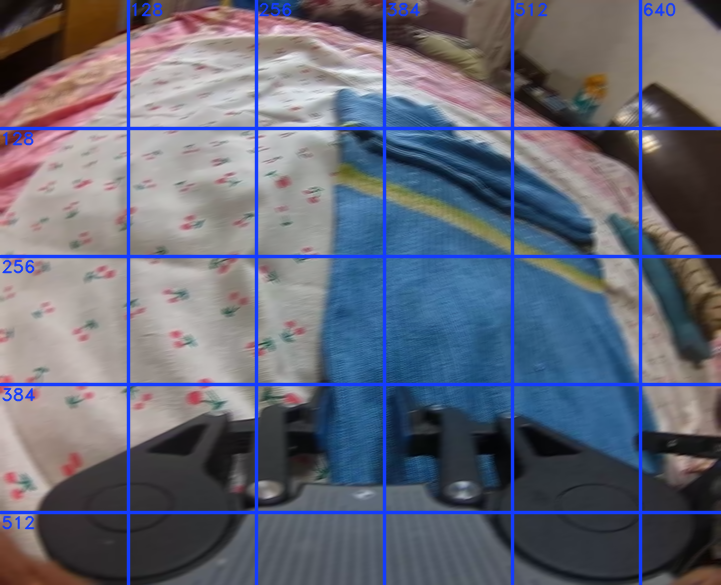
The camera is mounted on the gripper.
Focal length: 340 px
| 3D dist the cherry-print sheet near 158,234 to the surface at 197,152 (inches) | 3.7 |
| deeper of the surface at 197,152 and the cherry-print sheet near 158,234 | surface at 197,152 |
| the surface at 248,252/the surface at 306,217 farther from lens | surface at 306,217 |
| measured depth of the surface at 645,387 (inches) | 10.5 |
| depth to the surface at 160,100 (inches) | 10.4 |
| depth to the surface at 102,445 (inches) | 4.0 |
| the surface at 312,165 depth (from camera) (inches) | 9.5 |
